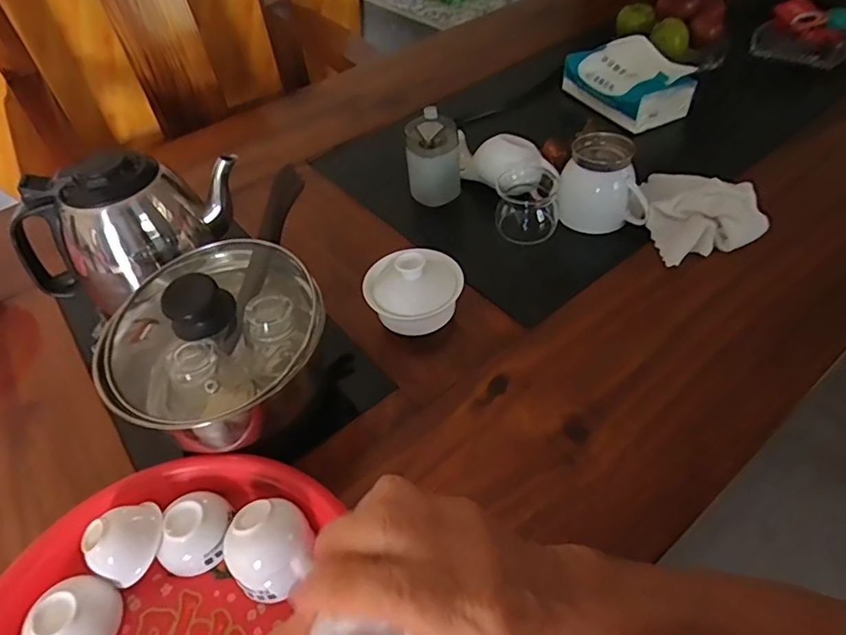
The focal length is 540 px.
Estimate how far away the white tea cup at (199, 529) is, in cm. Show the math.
Edges: (195, 491), (195, 576)
Actual size ≈ 5.7 cm
Size in pixels = 576 − 491 = 85 px
Depth = focal length × actual size ÷ size in pixels = 540 × 5.7 ÷ 85 = 36.2 cm
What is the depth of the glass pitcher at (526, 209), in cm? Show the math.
Edges: (528, 163), (528, 245)
Actual size ≈ 8.6 cm
Size in pixels = 245 − 163 = 82 px
Depth = focal length × actual size ÷ size in pixels = 540 × 8.6 ÷ 82 = 56.6 cm
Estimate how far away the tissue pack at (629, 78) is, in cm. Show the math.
Edges: (574, 53), (683, 117)
Actual size ≈ 16.8 cm
Size in pixels = √((683 − 574)² + (117 − 53)²) = 126 px
Depth = focal length × actual size ÷ size in pixels = 540 × 16.8 ÷ 126 = 72.0 cm
